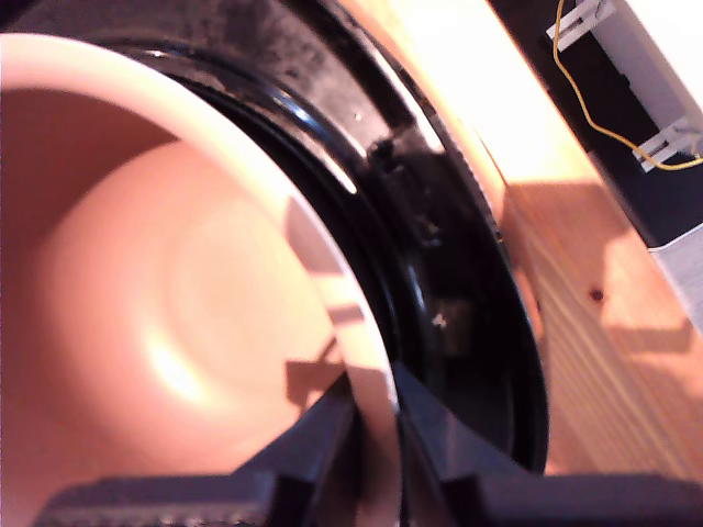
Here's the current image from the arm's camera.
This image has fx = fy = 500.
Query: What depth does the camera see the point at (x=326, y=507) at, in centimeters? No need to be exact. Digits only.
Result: 8
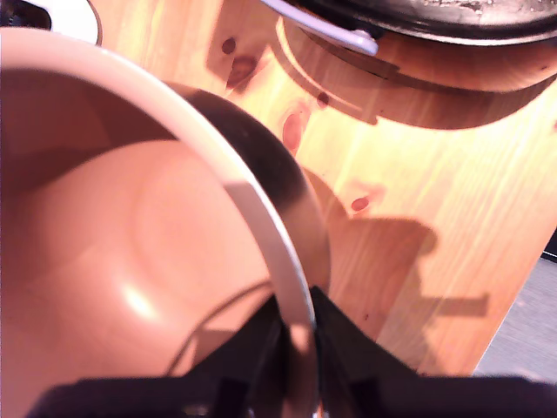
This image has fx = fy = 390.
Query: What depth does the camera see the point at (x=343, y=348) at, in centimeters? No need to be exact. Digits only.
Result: 9
